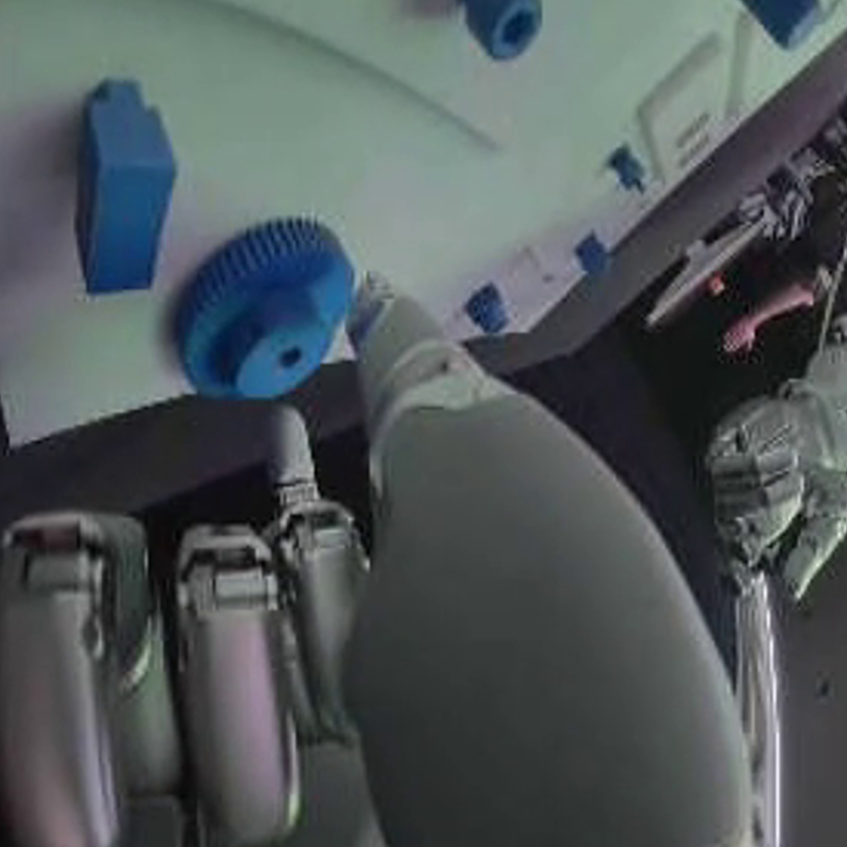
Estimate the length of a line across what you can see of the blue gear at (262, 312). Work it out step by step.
Real size ≈ 5.7 cm
Edges: (190, 385), (336, 239)
Size in pixels = √((336 − 190)² + (385 − 239)²) = 206 px
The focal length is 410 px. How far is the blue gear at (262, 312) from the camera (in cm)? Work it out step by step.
Distance from the camera = focal length × real size ÷ size in pixels = 410 × 5.7 ÷ 206 = 11.3 cm
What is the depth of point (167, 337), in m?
0.11
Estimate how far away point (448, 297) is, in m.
0.22
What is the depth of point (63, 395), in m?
0.10
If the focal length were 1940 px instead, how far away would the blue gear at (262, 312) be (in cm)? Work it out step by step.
Distance from the camera = focal length × real size ÷ size in pixels = 1940 × 5.7 ÷ 206 = 53.7 cm
